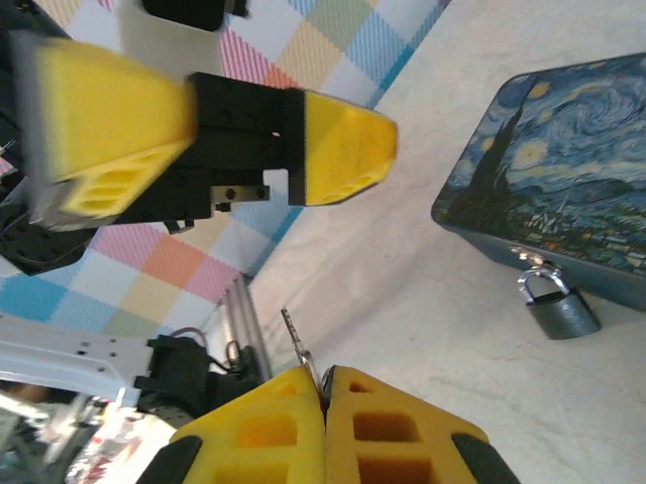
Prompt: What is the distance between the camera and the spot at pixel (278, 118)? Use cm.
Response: The camera is 21.3 cm from the spot at pixel (278, 118).

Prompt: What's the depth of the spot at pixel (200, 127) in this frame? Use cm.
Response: Roughly 18.6 cm.

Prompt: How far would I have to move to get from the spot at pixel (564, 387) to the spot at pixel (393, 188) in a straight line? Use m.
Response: 0.307 m

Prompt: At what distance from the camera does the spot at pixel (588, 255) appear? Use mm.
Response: 194 mm from the camera.

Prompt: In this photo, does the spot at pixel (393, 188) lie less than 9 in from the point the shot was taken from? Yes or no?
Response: no

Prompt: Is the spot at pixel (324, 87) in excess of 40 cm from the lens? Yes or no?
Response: yes

